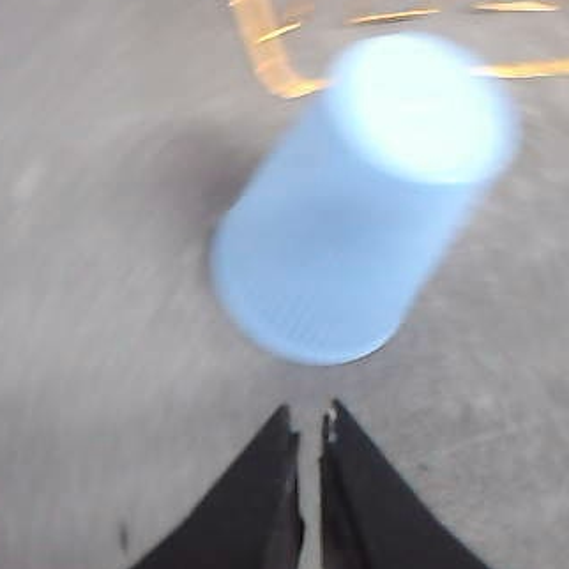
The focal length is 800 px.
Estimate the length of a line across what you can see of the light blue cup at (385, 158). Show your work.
Physical size ~ 13.1 cm
Edge pixels: (261, 346), (458, 50)
Apparent size = sqrt((458 - 261)**2 + (346 - 50)**2) = 356 px
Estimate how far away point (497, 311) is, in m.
0.350
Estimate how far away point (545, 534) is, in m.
0.305
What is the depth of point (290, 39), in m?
0.391
